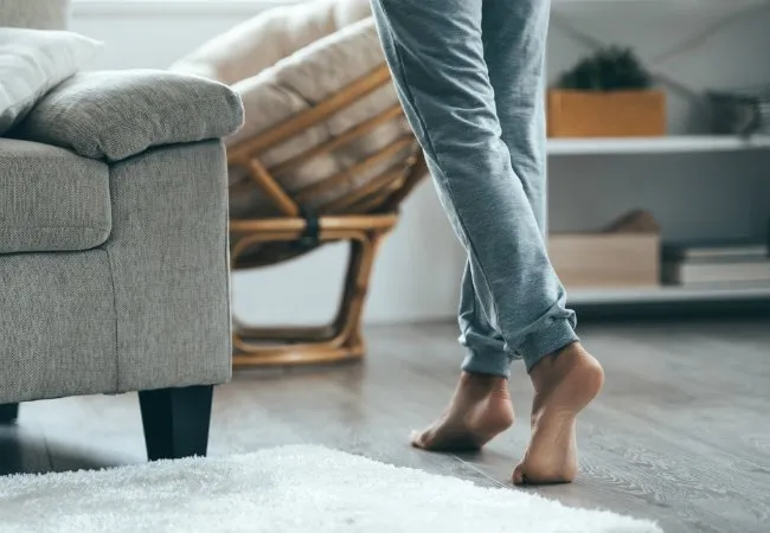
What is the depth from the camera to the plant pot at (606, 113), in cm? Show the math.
Edges: (547, 113), (665, 113)
Physical size parallel to the image plane ≈ 28.7 cm
Apparent size = 665 − 547 = 118 px
Focal length ≈ 2000 px
Distance = focal length × physical size ÷ apparent size = 2000 × 28.7 ÷ 118 = 486.4 cm
